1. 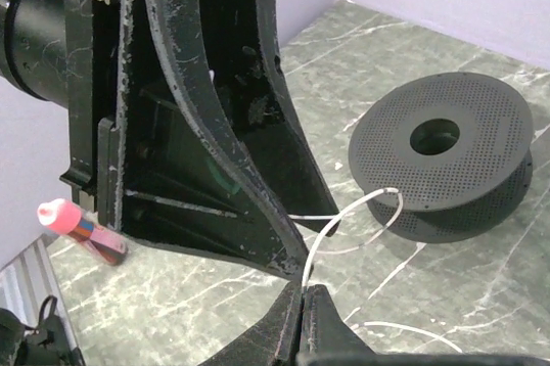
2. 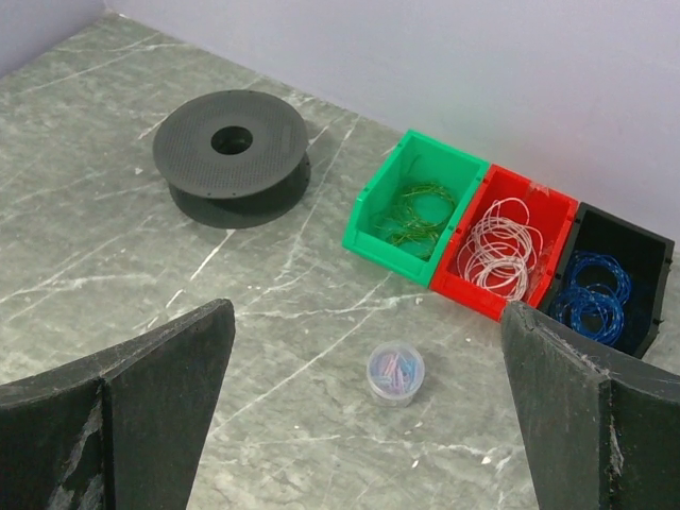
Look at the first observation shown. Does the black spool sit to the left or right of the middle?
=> Right.
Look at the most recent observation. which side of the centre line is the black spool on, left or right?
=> Left.
